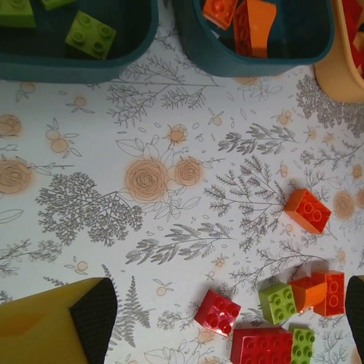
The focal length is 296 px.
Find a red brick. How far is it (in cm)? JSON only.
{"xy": [217, 312], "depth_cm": 27.7}
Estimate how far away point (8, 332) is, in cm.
6.6
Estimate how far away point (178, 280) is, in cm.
28.1
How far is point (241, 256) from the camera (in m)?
0.31
